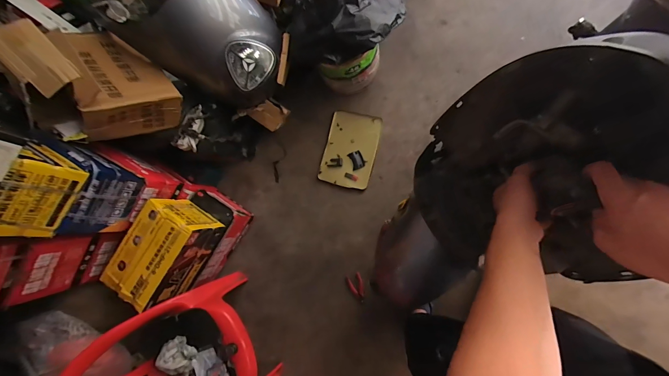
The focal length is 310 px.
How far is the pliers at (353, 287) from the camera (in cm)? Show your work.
Opposite edges: (349, 277), (361, 302)
True span parallel to the image plane ≈ 11.1 cm
Apparent span = sqrt((361 - 349)^2 + (302 - 277)^2) = 28 px
Depth = focal length * true span / apparent span = 310 * 11.1 / 28 = 122.9 cm
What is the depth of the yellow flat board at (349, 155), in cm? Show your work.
Opposite edges: (360, 114), (342, 187)
True span parallel to the image plane ≈ 30.4 cm
Apparent span = sqrt((360 - 342)^2 + (187 - 114)^2) = 75 px
Depth = focal length * true span / apparent span = 310 * 30.4 / 75 = 125.7 cm
